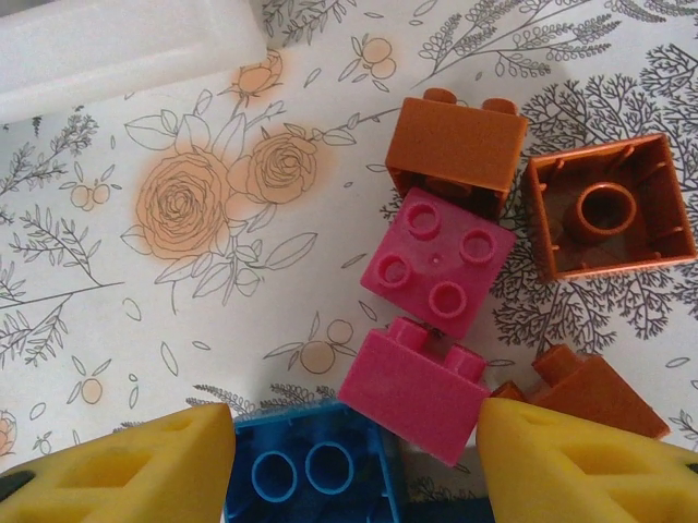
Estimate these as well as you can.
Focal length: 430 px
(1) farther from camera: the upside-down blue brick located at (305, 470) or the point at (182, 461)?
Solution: the upside-down blue brick located at (305, 470)
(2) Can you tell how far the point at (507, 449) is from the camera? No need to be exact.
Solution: 0.08 meters
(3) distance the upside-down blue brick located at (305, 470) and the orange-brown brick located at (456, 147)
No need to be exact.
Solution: 0.09 meters
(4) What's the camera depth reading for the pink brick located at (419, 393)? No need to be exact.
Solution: 0.10 meters
